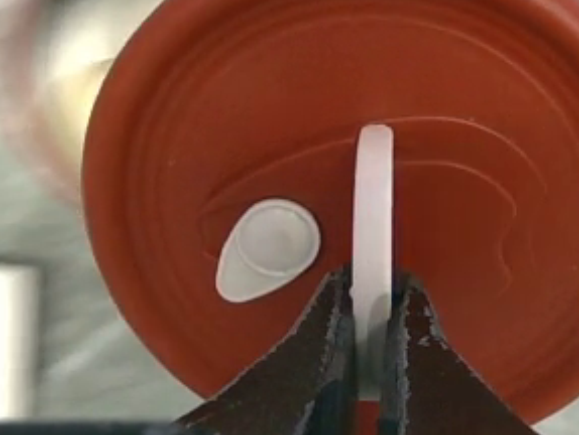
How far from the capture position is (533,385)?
0.162 meters

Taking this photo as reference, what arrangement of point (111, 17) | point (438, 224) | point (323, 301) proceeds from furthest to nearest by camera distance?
point (111, 17) → point (438, 224) → point (323, 301)

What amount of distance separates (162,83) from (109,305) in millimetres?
219

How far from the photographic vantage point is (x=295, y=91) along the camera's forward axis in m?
0.138

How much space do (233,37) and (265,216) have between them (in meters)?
0.032

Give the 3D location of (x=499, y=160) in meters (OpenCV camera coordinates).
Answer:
(0.038, -0.010, 0.140)

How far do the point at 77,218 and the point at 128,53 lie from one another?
21.2cm

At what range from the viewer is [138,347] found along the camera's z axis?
1.145 ft

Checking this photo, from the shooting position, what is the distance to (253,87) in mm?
139

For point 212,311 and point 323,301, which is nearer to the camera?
point 323,301

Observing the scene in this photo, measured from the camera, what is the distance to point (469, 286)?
15.2cm

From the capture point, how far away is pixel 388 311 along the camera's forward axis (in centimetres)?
12.1

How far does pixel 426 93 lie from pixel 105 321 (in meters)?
0.240

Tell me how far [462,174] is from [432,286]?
0.95 inches

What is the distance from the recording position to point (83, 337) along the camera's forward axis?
0.342m

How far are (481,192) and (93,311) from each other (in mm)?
235

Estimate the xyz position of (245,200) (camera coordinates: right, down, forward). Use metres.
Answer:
(-0.008, -0.003, 0.146)

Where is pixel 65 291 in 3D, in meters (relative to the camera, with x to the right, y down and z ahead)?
(-0.090, 0.030, 0.339)

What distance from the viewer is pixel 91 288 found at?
1.125 ft

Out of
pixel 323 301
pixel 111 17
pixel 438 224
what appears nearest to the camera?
pixel 323 301

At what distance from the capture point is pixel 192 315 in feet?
0.525
